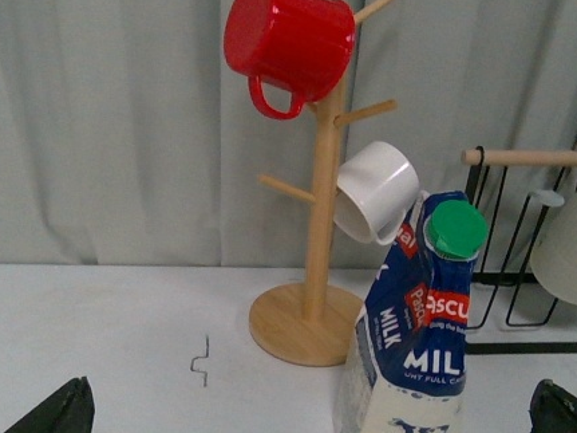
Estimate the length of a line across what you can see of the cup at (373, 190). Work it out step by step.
Physical size ≈ 8.9 cm
Endpoints: (349, 235), (396, 149)
Size in the image = √((396 − 349)² + (235 − 149)²) = 98 px
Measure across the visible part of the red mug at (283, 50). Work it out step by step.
Physical size ≈ 8.7 cm
Endpoints: (225, 30), (343, 72)
Size in the image = √((343 − 225)² + (72 − 30)²) = 125 px
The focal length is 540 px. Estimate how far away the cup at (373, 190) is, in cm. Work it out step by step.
Distance = focal length × physical size / size in the image = 540 × 8.9 / 98 = 49.0 cm
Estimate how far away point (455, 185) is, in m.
0.557
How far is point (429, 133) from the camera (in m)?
0.514
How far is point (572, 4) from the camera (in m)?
0.447
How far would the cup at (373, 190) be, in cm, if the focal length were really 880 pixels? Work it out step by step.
Distance = focal length × physical size / size in the image = 880 × 8.9 / 98 = 79.9 cm
